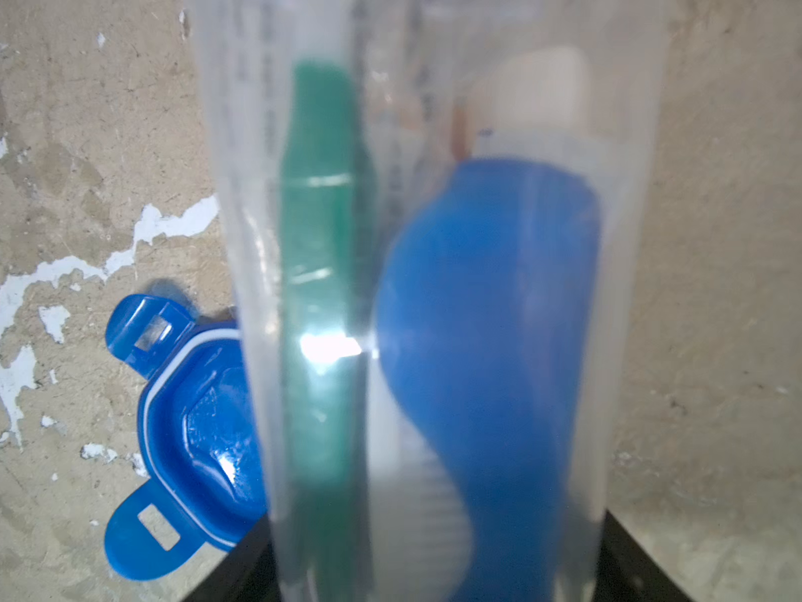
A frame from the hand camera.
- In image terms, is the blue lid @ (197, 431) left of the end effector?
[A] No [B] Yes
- [B]
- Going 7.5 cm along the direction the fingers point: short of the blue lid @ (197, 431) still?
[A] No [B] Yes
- [A]
